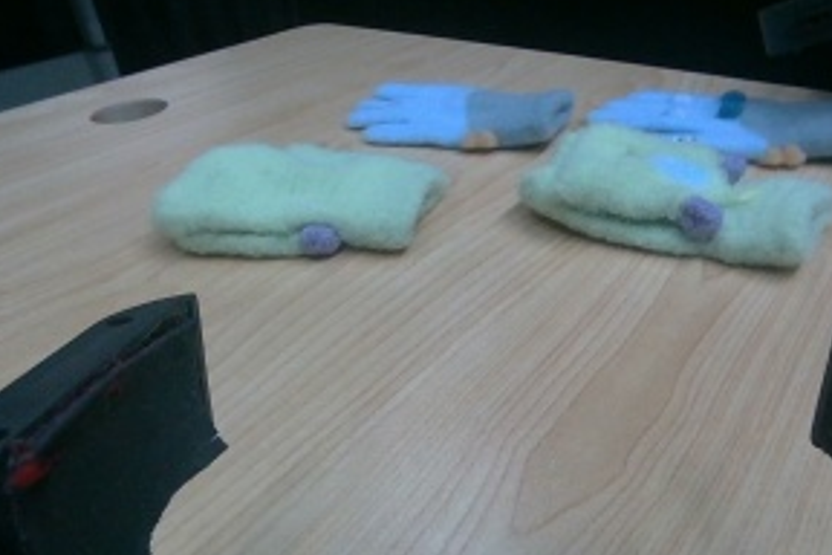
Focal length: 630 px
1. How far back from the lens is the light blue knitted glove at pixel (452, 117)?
35.2 centimeters
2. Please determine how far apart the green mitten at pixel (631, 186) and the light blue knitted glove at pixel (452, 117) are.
14.2 centimeters
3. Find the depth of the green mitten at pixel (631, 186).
24.3 centimeters
